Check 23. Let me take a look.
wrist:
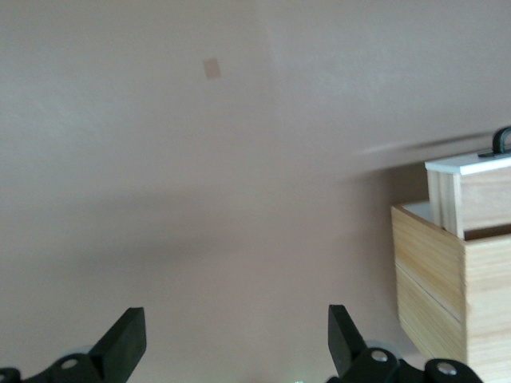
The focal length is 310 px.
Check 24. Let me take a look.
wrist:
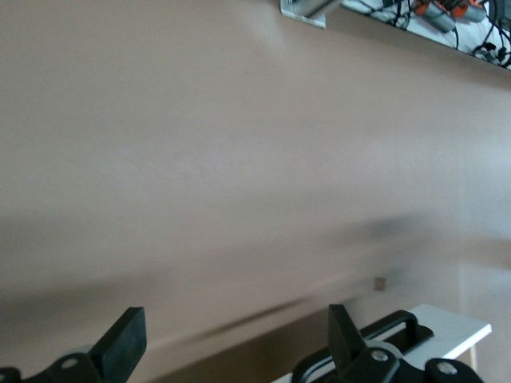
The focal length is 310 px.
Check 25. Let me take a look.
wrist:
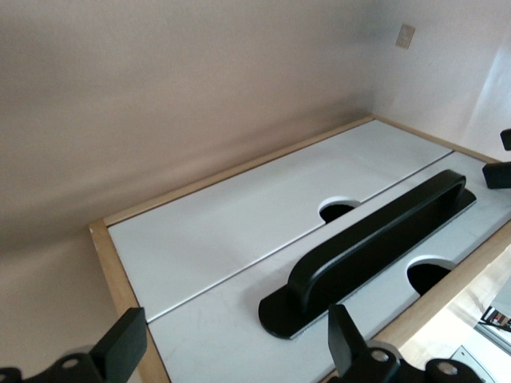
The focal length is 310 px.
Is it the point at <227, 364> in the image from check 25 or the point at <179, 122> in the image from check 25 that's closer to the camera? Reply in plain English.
The point at <227, 364> in the image from check 25, it seems.

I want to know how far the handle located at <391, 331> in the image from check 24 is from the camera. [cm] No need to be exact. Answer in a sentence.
The camera is 35 centimeters from the handle located at <391, 331> in the image from check 24.

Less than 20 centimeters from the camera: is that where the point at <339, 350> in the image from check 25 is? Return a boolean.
True

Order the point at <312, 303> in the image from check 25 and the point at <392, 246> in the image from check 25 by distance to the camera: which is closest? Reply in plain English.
Looks like the point at <312, 303> in the image from check 25.

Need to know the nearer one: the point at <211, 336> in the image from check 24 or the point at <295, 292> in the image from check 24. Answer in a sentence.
The point at <211, 336> in the image from check 24 is in front.

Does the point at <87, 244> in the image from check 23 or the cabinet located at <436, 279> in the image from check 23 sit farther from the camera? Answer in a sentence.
The point at <87, 244> in the image from check 23 lies farther out.

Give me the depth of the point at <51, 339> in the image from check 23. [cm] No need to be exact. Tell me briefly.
Around 60 centimeters.

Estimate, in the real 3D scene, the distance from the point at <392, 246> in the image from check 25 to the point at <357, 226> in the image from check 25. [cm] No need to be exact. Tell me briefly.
About 4 centimeters, straight-line.

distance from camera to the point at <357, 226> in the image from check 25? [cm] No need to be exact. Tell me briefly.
Around 20 centimeters.

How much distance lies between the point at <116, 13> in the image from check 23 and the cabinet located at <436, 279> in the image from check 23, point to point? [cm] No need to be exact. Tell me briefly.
Estimated: 64 centimeters.

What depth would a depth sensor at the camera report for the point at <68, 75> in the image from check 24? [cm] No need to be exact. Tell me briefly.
It's 30 centimeters away.

